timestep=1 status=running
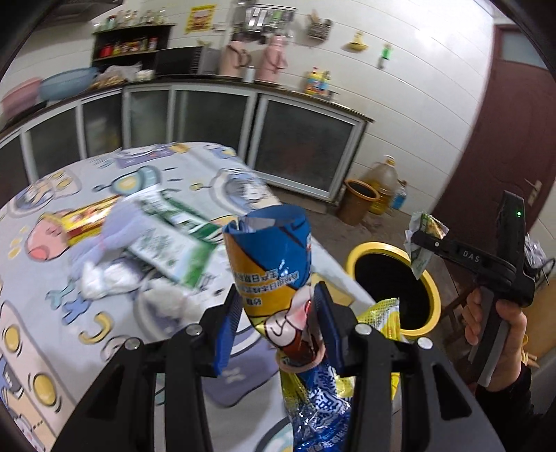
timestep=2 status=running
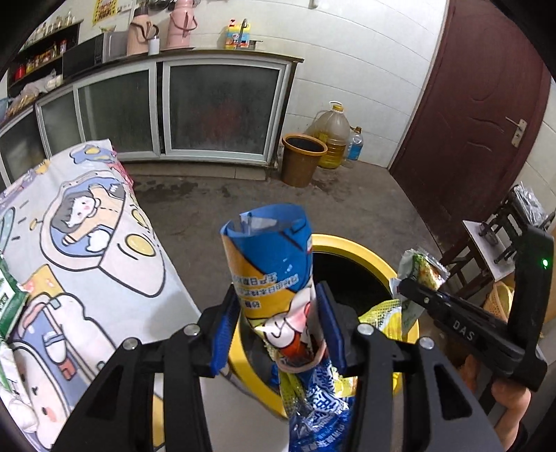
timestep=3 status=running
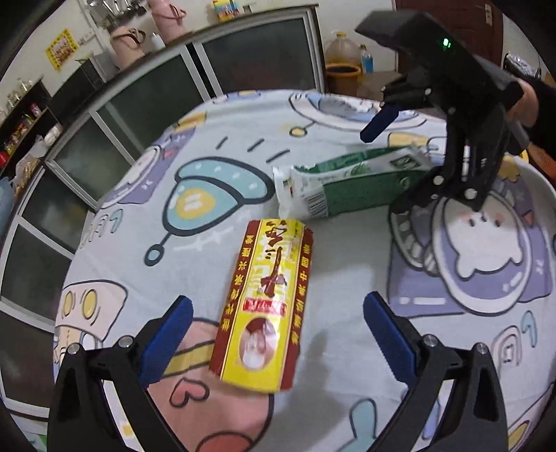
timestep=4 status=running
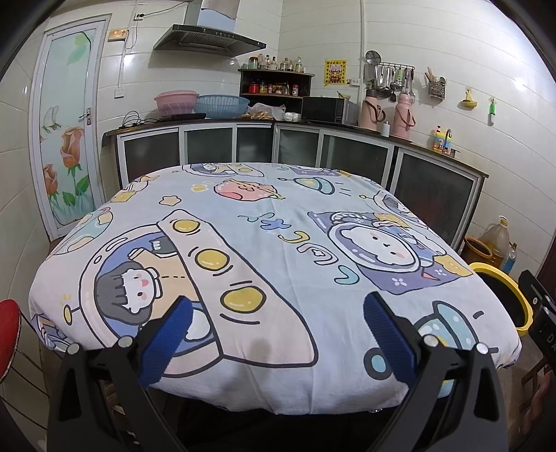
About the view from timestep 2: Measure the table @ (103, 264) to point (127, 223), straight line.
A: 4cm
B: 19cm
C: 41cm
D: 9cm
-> D: 9cm
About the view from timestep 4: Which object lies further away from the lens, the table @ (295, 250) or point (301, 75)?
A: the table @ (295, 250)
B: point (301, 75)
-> B: point (301, 75)
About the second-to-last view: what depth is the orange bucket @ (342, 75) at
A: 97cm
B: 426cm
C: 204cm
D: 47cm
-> A: 97cm
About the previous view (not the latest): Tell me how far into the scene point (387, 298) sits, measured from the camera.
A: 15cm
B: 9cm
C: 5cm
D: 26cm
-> A: 15cm
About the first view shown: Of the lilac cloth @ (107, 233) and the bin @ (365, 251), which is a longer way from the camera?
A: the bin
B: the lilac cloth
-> A: the bin
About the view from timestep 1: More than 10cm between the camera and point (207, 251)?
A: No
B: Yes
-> B: Yes
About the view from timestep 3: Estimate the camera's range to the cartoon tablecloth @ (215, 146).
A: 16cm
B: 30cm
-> B: 30cm
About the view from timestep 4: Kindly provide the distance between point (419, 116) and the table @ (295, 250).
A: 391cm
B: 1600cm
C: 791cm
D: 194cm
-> D: 194cm
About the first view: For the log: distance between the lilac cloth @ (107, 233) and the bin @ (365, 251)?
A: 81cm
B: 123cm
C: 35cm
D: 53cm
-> D: 53cm
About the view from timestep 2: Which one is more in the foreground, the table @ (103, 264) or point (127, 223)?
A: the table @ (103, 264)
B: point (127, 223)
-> A: the table @ (103, 264)
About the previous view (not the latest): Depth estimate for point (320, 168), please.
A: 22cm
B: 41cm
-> A: 22cm
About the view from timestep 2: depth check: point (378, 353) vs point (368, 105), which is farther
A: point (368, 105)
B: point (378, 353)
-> A: point (368, 105)
